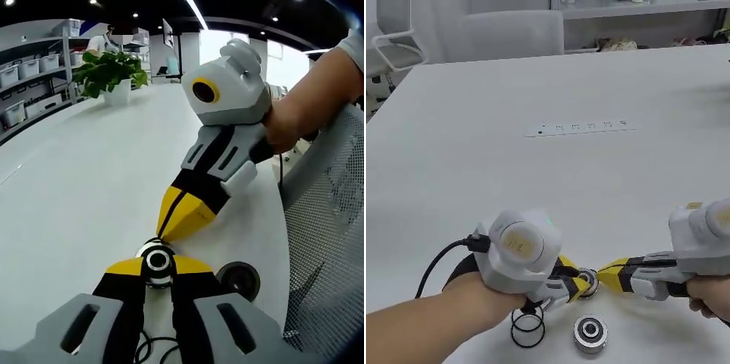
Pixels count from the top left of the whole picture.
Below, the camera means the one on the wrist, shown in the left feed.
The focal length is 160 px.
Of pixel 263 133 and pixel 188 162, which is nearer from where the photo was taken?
pixel 263 133

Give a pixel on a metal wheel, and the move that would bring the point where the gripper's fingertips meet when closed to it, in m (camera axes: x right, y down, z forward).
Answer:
[157, 262], offset (-0.011, 0.007, 0.008)

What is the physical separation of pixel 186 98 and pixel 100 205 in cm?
75.8

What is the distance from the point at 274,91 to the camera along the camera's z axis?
3639 mm

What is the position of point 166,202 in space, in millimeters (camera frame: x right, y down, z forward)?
(-14, 19, 147)

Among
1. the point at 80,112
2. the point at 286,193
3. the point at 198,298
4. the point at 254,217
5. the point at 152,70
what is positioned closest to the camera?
the point at 198,298

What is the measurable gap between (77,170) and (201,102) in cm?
24.3

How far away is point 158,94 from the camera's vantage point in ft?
2.90

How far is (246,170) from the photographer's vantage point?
114 mm

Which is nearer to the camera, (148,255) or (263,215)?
(148,255)

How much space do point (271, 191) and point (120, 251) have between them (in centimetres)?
22.2

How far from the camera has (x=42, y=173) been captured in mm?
239

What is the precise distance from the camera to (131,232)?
0.16m

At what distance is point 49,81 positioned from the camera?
1.57m

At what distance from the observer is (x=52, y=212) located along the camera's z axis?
0.17m

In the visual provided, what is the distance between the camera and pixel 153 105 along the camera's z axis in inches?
24.02

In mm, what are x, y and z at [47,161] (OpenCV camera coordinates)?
(-310, -51, 277)

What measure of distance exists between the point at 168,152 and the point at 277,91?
16.280ft
